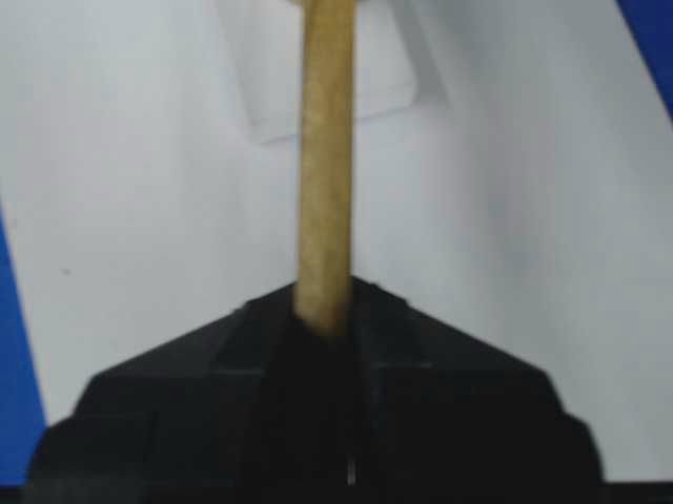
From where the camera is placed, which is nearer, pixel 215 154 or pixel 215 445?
pixel 215 445

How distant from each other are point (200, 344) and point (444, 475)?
0.041 meters

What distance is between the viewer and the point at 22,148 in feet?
0.746

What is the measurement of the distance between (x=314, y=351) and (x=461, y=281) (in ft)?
0.347

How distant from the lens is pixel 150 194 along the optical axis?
224 millimetres

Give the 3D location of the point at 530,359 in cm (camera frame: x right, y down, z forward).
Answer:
(6.2, 3.0, 21.2)

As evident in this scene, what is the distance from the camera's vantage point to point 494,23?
0.785 ft

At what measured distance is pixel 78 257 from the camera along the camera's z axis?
219 millimetres

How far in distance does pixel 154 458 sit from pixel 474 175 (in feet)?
0.585

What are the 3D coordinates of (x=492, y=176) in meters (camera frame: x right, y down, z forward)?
(0.053, -0.028, 0.226)

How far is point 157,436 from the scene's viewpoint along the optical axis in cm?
7.0

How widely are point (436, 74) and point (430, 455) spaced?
0.617ft

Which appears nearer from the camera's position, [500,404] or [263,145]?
[500,404]

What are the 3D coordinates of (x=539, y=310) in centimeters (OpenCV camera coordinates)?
(6.6, 1.5, 21.6)

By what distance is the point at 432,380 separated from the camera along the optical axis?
0.080m

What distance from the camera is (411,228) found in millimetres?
222

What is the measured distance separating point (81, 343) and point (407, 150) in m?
0.122

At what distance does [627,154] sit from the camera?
0.747ft

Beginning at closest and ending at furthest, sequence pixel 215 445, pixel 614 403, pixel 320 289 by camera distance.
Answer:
pixel 215 445 → pixel 320 289 → pixel 614 403

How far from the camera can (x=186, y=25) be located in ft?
0.783

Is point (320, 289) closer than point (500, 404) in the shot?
No

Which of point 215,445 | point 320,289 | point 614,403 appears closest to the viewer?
point 215,445

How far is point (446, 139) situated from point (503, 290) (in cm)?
5.4
